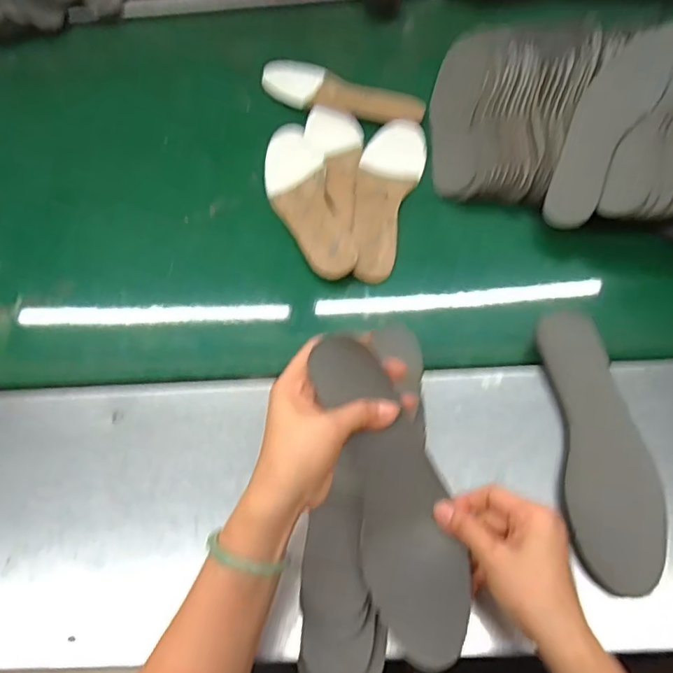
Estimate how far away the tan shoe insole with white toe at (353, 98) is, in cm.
78.4
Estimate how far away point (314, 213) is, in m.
0.67
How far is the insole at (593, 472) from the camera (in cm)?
48.6
